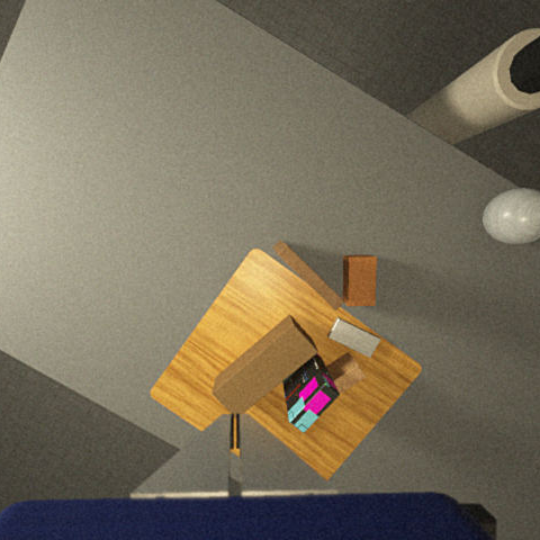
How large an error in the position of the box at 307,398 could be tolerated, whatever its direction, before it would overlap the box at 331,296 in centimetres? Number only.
8.3
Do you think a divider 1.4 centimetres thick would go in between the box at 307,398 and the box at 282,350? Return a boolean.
False
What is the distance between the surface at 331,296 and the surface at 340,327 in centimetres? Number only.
12.4
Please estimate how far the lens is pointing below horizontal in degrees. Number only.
82
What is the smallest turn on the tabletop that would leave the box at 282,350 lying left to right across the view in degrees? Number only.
41
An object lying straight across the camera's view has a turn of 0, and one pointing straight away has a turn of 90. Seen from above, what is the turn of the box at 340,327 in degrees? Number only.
27
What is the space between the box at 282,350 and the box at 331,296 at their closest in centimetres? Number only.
4.9
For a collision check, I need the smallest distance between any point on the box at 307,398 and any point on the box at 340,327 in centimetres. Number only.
2.9
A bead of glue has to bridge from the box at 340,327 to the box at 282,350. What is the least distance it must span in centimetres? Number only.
2.1
